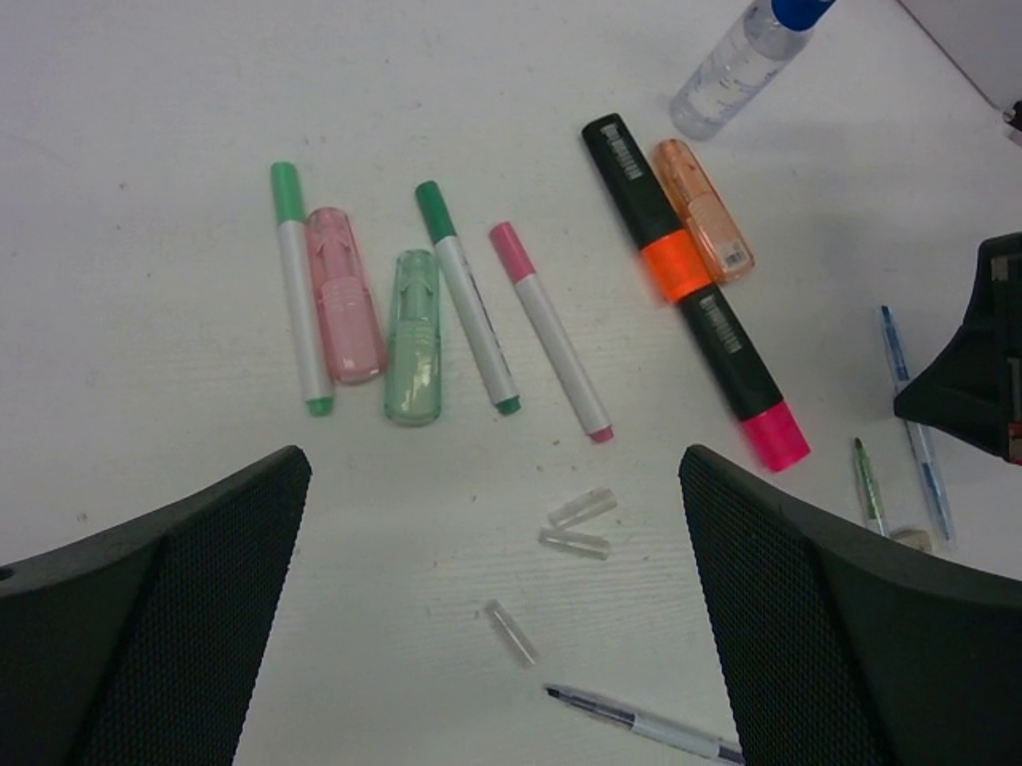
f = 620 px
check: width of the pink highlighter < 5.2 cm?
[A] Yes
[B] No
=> A
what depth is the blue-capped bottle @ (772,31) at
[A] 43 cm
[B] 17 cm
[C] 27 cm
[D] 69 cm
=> C
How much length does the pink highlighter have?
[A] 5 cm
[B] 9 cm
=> B
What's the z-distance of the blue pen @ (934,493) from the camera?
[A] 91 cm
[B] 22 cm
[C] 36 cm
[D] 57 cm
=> C
